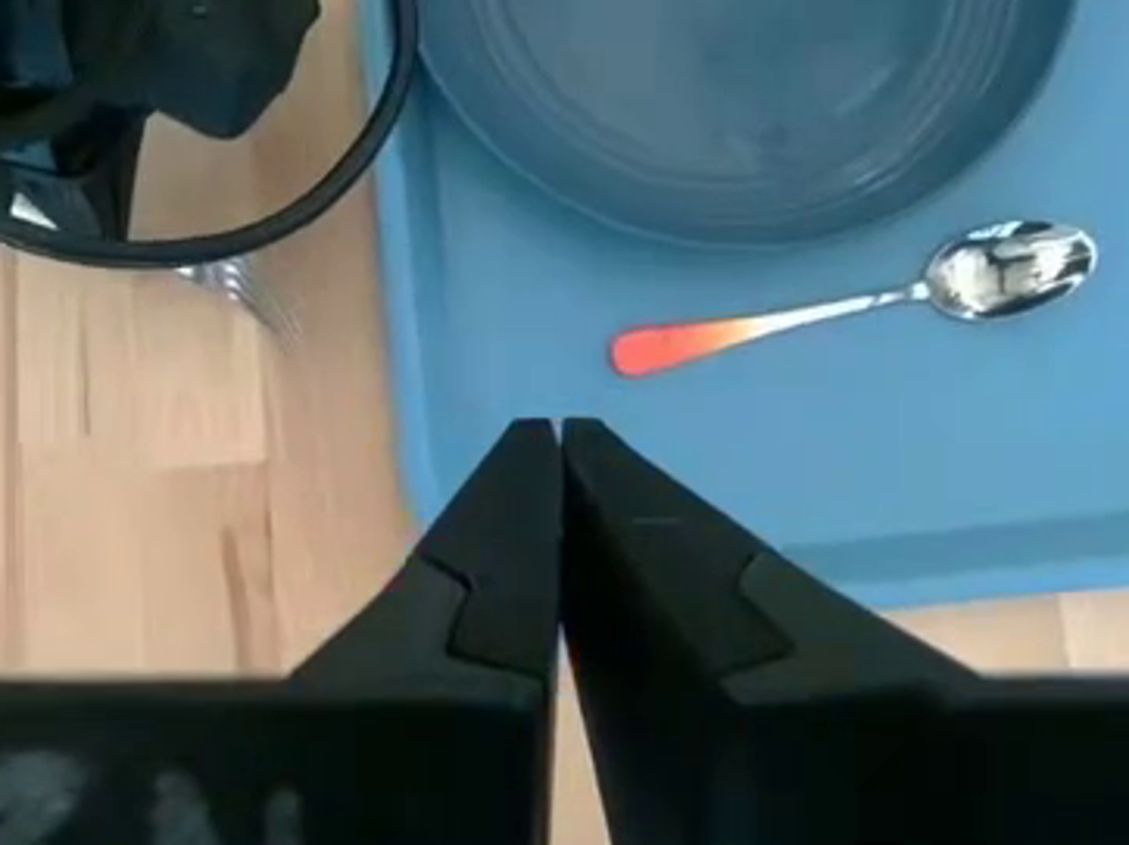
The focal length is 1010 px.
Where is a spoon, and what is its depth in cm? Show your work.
Location: (1012, 263)
Endpoints: (617, 367), (1095, 247)
Span in the image = sqrt((1095 - 617)^2 + (367 - 247)^2) = 493 px
Physical span: about 17.6 cm
Distance = focal length * physical span / span in the image = 1010 * 17.6 / 493 = 36.1 cm
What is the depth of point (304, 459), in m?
0.37
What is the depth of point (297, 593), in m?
0.37
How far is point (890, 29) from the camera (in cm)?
38.0
